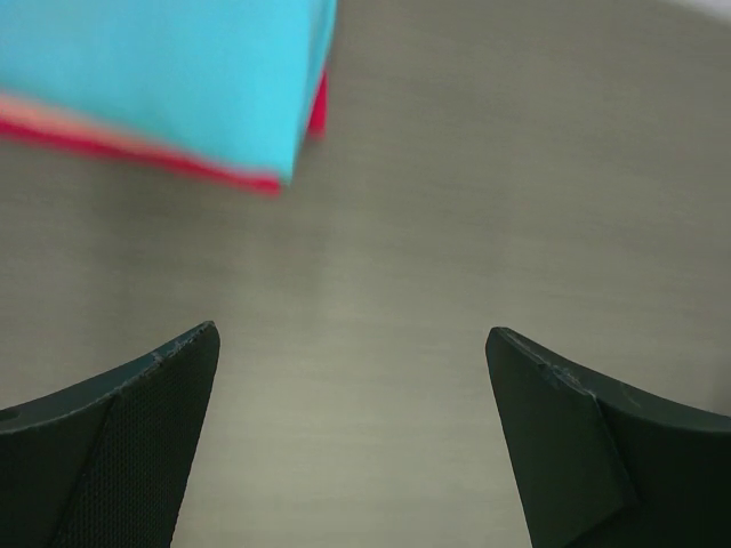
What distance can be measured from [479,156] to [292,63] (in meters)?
0.190

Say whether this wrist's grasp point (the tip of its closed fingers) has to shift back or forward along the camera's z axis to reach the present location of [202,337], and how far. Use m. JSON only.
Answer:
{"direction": "back", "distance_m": 0.018}

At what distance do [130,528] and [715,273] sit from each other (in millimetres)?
572

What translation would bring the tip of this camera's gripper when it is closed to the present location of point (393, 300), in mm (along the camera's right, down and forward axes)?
(27, 3, 240)

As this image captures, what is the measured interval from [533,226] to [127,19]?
35.7cm

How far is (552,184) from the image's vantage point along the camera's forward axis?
0.425 metres

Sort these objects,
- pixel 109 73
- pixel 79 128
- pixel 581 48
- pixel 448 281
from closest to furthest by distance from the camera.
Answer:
pixel 109 73
pixel 79 128
pixel 448 281
pixel 581 48

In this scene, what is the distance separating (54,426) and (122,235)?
0.309 meters

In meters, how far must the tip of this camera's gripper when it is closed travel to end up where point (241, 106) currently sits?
0.207

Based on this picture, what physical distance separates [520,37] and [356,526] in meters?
0.468

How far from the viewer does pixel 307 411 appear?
37.3 cm

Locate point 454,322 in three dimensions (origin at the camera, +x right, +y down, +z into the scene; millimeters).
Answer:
(78, 41, 403)

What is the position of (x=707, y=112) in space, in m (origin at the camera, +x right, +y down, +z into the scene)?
(0.362, -0.174, 0.470)

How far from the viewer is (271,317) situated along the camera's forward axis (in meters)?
0.365

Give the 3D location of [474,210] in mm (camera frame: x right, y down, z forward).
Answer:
(98, -60, 407)

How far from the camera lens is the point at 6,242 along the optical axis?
1.050 feet

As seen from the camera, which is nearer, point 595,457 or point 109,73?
point 595,457

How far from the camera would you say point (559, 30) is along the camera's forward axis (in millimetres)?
427

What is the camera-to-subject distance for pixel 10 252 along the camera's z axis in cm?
32.1

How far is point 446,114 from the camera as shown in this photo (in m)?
0.400

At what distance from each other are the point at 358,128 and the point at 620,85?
277 mm

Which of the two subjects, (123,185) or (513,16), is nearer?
(123,185)

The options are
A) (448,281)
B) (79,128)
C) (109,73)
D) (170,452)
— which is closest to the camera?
(170,452)

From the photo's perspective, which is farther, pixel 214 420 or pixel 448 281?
pixel 448 281

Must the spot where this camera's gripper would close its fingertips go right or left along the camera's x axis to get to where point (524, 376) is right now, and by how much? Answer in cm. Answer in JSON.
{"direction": "right", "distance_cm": 4.5}

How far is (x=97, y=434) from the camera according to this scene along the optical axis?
7.8 centimetres

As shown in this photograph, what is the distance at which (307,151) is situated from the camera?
1.216 feet
